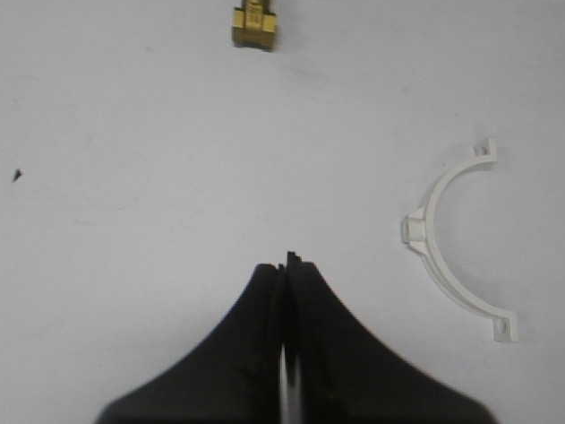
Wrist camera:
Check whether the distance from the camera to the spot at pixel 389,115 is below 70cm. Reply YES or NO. YES
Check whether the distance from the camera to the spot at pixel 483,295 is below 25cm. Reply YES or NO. NO
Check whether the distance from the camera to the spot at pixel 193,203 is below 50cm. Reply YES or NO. YES
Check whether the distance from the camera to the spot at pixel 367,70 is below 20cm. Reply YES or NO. NO
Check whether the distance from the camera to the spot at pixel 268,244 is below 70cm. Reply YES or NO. YES
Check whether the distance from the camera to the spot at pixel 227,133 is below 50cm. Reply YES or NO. YES
